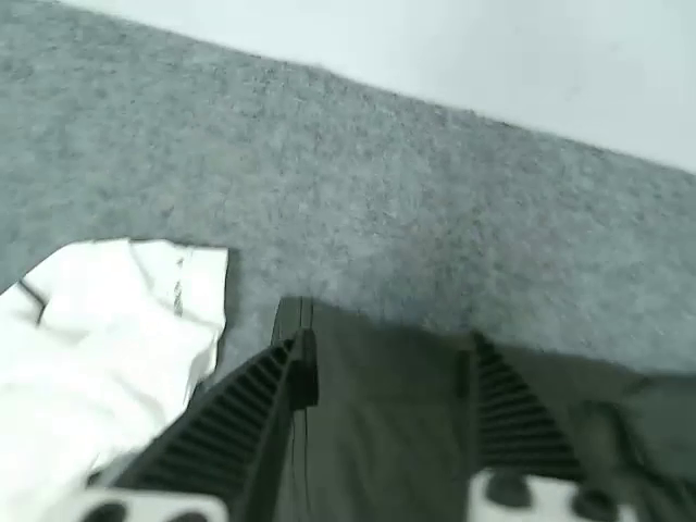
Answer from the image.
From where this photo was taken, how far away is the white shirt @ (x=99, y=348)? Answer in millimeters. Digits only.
234

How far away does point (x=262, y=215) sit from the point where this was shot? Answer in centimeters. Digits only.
29.5

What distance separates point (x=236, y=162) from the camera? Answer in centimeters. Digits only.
30.4

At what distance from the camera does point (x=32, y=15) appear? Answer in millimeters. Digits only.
323

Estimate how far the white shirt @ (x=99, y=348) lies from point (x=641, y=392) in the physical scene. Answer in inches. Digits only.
11.2

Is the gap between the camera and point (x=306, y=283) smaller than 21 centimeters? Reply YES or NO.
NO

